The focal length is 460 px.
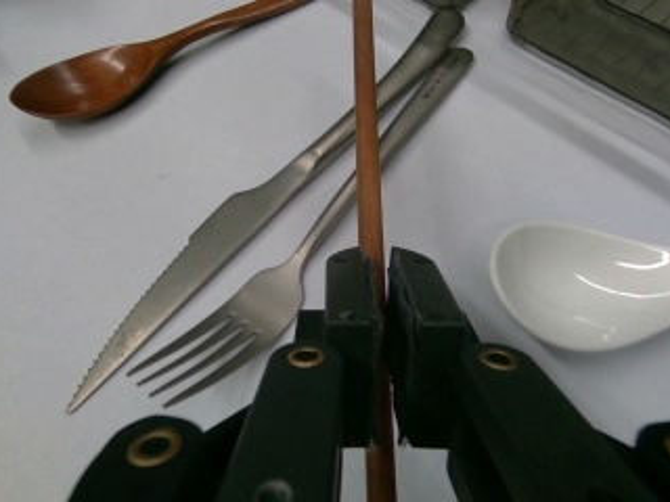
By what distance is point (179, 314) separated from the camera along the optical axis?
0.162 metres

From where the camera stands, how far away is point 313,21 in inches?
9.17

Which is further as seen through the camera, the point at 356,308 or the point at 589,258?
the point at 589,258

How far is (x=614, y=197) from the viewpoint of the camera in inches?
6.54

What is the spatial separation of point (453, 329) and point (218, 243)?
0.120 meters

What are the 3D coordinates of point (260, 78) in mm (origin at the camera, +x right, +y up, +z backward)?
(-36, 83, -217)

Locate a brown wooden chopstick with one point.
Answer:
(367,147)

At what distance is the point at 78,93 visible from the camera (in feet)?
0.705

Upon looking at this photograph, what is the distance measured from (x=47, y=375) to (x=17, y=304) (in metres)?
0.036

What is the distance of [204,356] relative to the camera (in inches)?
6.04

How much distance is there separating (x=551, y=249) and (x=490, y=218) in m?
0.028

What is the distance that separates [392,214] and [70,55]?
0.207 m

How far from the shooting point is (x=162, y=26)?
0.820 feet

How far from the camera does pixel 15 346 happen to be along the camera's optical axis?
16.5 cm

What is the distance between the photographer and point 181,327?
16.0 cm

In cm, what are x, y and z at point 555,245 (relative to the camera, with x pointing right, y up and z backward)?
(7.1, 0.2, -14.6)

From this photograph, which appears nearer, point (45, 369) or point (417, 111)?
point (45, 369)

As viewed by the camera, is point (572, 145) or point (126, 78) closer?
point (572, 145)
